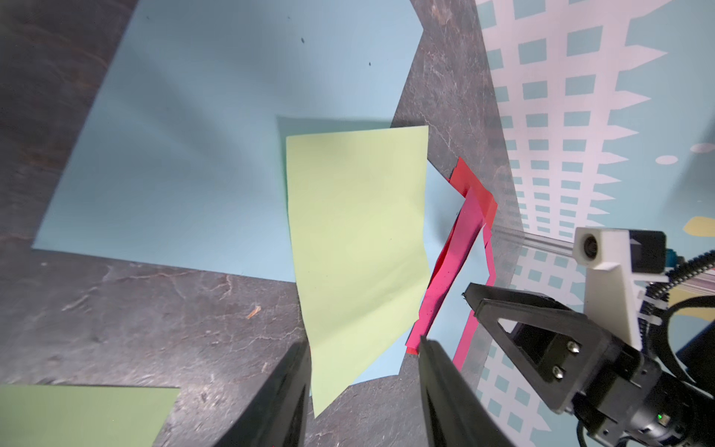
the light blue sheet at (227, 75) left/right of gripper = Left
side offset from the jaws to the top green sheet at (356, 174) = Left by 0.3 centimeters
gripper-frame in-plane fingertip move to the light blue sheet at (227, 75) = Left by 6.1 centimeters / up by 9.1 centimeters
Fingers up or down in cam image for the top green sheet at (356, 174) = Up
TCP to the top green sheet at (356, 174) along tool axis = 11.3 centimeters
